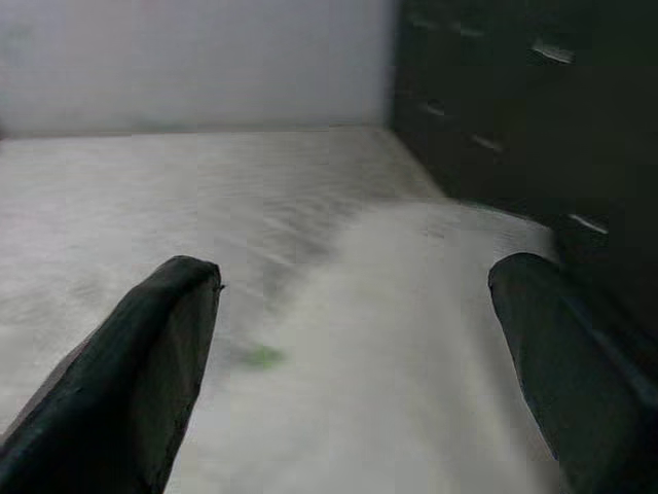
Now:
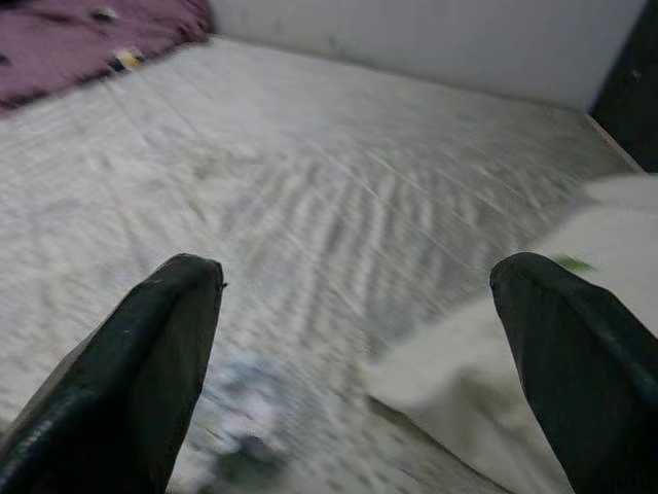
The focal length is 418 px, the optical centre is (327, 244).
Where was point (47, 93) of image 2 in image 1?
out of view
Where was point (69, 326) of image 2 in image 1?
out of view
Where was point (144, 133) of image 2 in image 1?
out of view
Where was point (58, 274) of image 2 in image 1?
out of view
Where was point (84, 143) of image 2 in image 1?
out of view
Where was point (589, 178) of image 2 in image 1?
[381, 198]
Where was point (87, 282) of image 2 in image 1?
out of view
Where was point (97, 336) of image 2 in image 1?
on the gripper
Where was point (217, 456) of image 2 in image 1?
out of view
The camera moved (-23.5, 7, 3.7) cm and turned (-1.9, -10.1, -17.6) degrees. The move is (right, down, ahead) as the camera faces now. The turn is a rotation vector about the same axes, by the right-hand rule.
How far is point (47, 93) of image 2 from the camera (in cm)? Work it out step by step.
Same point in image 1: out of view, so can't triangulate
Depth ≈ 81.3 cm
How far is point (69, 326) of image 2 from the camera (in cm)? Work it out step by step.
Same point in image 1: out of view, so can't triangulate
Depth ≈ 39.9 cm
